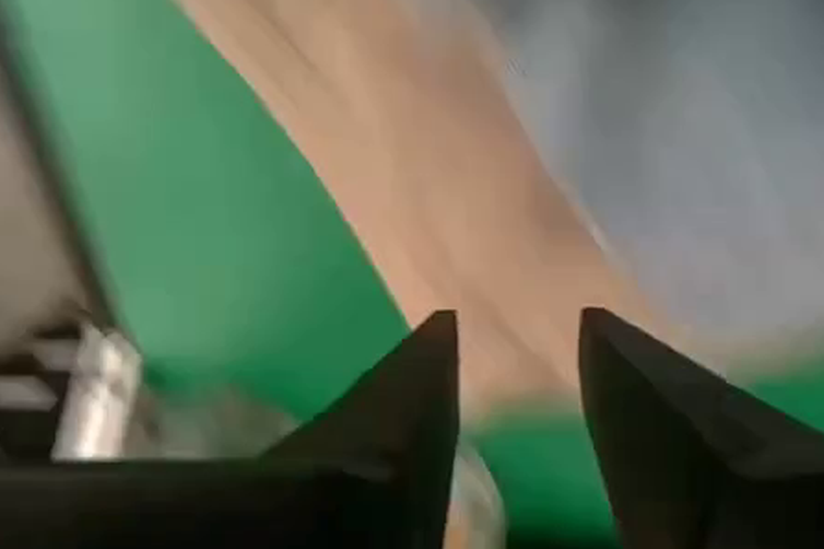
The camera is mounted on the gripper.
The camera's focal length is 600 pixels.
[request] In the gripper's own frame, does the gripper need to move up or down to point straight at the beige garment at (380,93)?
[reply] Shift up.
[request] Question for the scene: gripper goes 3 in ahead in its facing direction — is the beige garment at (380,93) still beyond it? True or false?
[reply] True.
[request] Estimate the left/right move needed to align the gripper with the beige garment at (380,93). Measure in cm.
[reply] Something like 4.0 cm to the left.
